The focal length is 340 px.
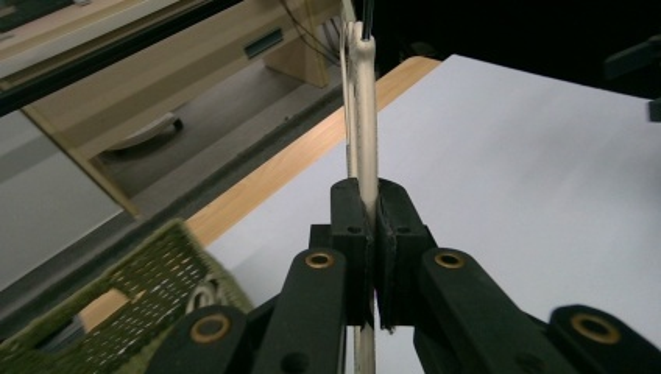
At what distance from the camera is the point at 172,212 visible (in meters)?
1.435

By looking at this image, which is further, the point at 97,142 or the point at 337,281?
the point at 97,142

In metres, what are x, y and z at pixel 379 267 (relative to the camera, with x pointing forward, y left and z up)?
(0.086, -0.012, -0.021)

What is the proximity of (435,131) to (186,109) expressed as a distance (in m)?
1.820

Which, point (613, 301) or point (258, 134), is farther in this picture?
point (258, 134)

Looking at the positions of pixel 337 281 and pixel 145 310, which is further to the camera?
pixel 145 310

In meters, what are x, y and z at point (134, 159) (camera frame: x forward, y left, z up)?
(1.758, 1.025, 0.143)

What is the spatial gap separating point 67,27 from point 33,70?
6.82 inches

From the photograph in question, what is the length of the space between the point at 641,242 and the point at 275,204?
1.481 ft

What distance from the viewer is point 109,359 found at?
14.83 inches

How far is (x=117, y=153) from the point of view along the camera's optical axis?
1826 millimetres

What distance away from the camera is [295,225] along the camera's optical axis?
1.575ft

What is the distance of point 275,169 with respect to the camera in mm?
603

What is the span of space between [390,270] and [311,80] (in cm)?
194.6

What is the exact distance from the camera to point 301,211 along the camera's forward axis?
49.6 cm

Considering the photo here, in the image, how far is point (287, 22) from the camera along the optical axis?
156.7 centimetres

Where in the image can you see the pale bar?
(362, 100)

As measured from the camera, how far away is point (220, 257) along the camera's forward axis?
1.535 ft
